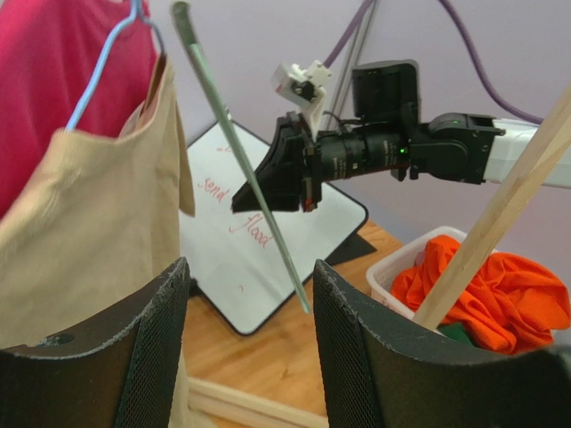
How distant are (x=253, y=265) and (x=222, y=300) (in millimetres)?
78

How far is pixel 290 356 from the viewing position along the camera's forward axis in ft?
2.022

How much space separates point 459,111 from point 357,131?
1.759ft

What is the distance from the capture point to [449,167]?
410mm

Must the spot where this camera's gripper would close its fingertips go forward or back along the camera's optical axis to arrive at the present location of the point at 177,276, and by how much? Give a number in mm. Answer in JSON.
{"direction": "back", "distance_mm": 28}

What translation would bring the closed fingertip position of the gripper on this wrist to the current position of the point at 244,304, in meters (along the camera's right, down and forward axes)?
(-0.053, 0.126, 0.471)

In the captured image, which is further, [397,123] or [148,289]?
[397,123]

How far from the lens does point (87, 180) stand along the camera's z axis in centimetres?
22.6

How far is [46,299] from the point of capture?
211 mm

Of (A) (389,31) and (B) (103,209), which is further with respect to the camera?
(A) (389,31)

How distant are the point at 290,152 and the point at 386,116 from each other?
0.108 meters

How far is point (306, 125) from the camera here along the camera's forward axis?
0.413m

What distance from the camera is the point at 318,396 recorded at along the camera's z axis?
570 mm

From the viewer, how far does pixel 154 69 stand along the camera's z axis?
1.103ft

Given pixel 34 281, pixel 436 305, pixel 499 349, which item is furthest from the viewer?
pixel 499 349

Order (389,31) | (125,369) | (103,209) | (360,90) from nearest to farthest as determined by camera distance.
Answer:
(125,369), (103,209), (360,90), (389,31)

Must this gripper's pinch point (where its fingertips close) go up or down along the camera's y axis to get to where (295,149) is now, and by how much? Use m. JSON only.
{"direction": "up", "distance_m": 0.089}

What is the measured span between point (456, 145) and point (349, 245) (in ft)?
1.748

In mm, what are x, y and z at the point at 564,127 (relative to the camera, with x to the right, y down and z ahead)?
(176, -55, 259)

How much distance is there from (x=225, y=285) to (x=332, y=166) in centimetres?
31.5

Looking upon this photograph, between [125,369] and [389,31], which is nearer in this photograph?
[125,369]

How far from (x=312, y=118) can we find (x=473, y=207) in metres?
0.630

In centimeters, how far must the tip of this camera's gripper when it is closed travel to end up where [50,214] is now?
12.5

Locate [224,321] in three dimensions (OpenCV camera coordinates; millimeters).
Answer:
(-103, 180, 641)

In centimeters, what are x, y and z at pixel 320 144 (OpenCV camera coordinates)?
(3.7, -7.6, 42.3)

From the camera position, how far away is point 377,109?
0.418 m

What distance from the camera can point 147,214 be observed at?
398 mm
